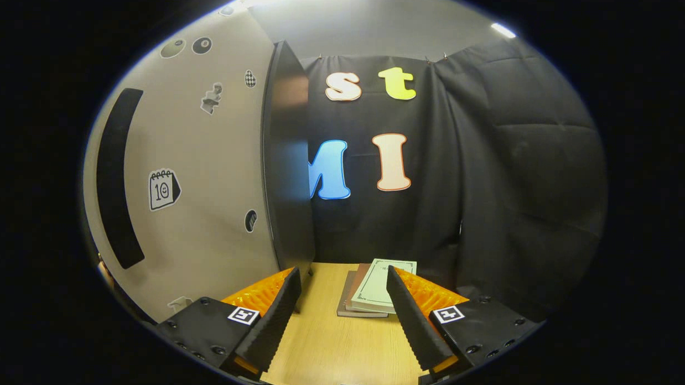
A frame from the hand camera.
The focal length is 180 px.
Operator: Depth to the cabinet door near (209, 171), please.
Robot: 184 mm
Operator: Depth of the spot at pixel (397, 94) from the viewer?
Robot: 815 mm
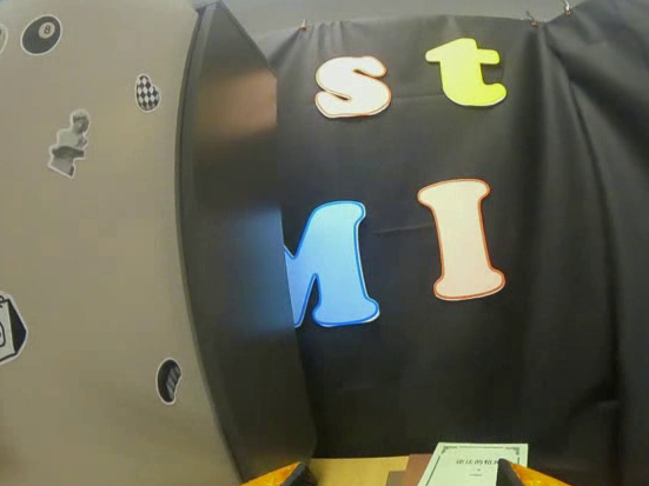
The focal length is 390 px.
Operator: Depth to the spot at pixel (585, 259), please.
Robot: 702 mm
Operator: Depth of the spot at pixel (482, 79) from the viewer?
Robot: 905 mm
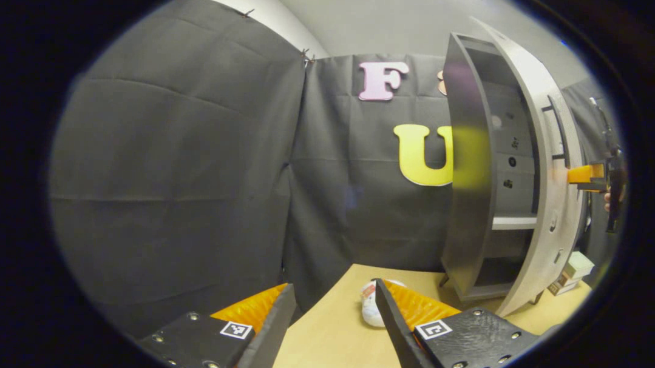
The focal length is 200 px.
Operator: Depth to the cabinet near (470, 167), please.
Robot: 441 mm
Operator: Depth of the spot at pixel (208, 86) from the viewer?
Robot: 543 mm
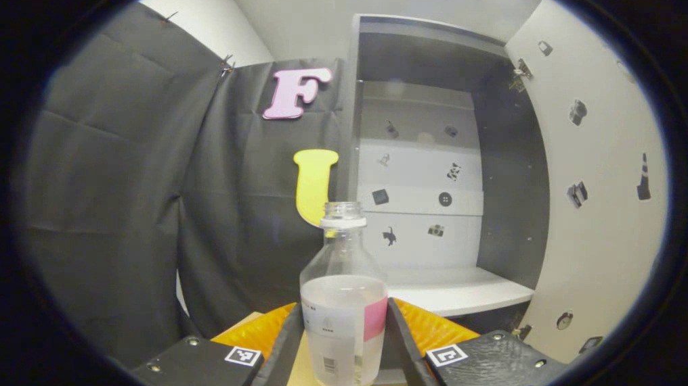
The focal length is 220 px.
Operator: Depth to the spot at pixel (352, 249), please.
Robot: 123 mm
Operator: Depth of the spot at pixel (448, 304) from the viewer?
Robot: 287 mm
